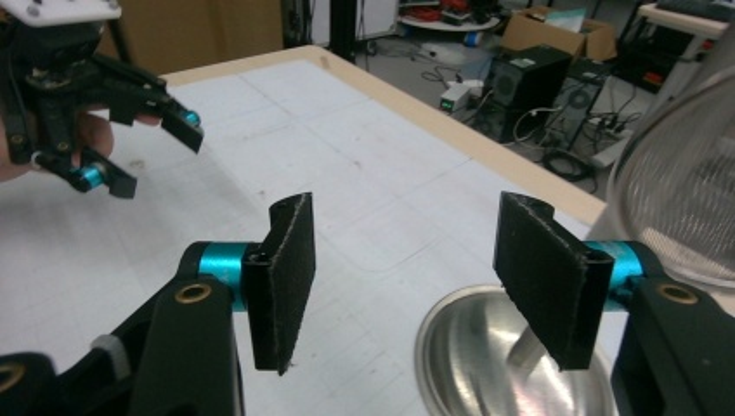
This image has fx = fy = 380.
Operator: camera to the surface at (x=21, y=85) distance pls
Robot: 25.0 centimeters.
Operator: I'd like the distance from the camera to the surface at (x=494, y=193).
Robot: 42.9 centimeters.
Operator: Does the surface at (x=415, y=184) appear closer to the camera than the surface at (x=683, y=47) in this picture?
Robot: Yes.
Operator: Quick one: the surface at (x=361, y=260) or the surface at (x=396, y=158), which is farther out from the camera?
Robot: The surface at (x=396, y=158).
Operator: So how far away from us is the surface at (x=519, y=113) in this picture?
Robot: 160.6 centimeters.
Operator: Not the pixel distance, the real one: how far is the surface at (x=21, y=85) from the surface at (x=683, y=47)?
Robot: 304.6 centimeters.
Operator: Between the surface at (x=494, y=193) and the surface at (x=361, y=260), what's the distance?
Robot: 18.5 centimeters.
